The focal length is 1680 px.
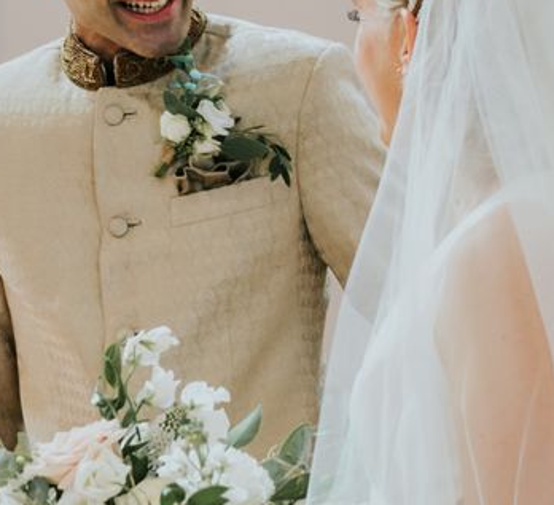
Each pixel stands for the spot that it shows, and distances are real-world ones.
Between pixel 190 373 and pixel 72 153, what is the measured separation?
0.37 m

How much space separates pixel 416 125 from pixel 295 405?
31.3 inches

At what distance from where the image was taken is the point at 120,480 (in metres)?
1.73

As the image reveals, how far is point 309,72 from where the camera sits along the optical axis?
2.41 m

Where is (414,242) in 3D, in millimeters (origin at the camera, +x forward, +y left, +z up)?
(1660, -134, 10)

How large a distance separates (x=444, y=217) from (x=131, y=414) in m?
0.42

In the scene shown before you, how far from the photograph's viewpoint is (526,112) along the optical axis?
162cm

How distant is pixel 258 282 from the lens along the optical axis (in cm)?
239

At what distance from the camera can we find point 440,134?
1667 mm

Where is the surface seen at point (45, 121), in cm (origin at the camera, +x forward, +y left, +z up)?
(245, 34, 19)

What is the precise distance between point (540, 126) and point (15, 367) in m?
1.18

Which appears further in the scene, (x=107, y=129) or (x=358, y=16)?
(x=107, y=129)

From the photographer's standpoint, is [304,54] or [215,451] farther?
[304,54]

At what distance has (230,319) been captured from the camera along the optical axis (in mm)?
2376

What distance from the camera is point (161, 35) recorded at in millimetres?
2317

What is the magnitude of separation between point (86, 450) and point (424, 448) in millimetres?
384

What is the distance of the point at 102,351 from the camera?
94.2 inches

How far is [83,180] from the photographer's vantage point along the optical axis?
7.96ft

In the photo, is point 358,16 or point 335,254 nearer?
point 358,16

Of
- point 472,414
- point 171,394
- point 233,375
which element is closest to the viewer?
point 472,414

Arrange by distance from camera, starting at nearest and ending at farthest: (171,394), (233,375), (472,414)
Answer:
(472,414), (171,394), (233,375)

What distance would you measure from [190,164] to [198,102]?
0.10 meters

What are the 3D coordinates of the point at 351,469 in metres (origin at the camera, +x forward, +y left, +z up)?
(1.66, -0.07, -0.21)
